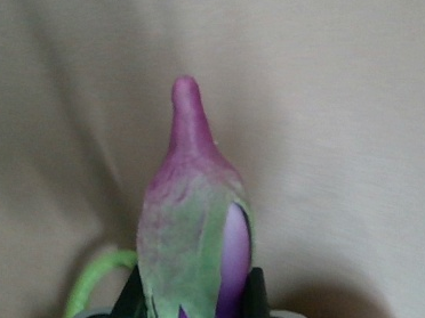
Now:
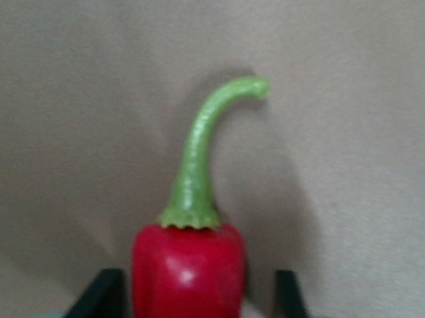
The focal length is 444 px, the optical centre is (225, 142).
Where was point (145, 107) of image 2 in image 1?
[41, 259]
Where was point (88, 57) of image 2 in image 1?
out of view
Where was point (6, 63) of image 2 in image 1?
out of view
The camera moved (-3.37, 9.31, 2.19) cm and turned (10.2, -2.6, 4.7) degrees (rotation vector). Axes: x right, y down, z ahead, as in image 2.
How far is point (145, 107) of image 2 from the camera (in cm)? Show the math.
Match in image 1: (41, 259)
Lens distortion: small
Corrected for the turn = (41, 259) rotated by (-10.2, 2.6, -4.7) degrees = (66, 361)
Parallax in y = 361 - 107 = 254 px
Pixels from centre = 361 - 142 = 219 px
Depth = (focal length * move down - pixels from centre * move ahead) / parallax = (444 * 9.31 - 219 * 2.19) / 254 = (4133.64 - 479.61) / 254 = 3654.03 / 254 = 14.4 cm
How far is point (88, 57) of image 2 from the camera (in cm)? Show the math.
Match in image 1: out of view, so can't triangulate
Depth by eye ≈ 14.2 cm
